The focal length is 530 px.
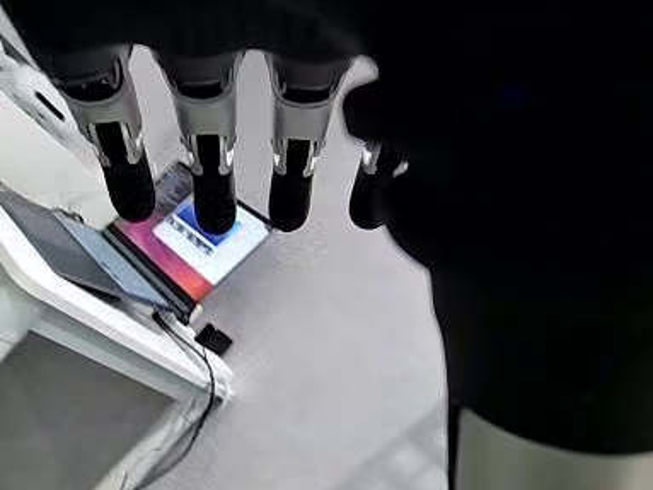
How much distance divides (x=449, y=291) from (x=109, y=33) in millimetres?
71

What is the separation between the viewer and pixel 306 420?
865mm

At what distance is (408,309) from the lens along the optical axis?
0.932 meters

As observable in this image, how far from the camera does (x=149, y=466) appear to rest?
840 millimetres

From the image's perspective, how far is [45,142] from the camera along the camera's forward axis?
1.058m

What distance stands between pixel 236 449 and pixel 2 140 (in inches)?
28.32

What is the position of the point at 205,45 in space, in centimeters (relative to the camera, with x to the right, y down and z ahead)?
(-1.5, -2.3, 6.7)

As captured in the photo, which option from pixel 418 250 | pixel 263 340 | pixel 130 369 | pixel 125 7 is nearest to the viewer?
pixel 125 7

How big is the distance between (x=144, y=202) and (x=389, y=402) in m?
0.736

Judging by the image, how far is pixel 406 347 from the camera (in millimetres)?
891

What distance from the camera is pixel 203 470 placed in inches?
34.16

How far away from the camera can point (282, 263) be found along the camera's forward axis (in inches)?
42.87

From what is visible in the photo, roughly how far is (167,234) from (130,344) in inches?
15.70

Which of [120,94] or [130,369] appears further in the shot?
[130,369]

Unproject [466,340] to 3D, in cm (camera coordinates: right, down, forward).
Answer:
(2.8, 2.0, 11.1)

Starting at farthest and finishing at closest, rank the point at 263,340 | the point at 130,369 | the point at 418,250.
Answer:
the point at 263,340 > the point at 130,369 > the point at 418,250

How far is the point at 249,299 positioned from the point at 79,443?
441 mm

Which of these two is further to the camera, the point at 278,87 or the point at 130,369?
the point at 130,369

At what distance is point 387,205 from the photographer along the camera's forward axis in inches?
4.11

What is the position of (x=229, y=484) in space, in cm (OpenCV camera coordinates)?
(-16.4, 40.0, 83.9)

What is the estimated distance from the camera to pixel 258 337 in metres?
0.998

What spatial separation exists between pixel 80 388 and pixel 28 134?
512 mm

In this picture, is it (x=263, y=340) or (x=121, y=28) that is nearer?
(x=121, y=28)
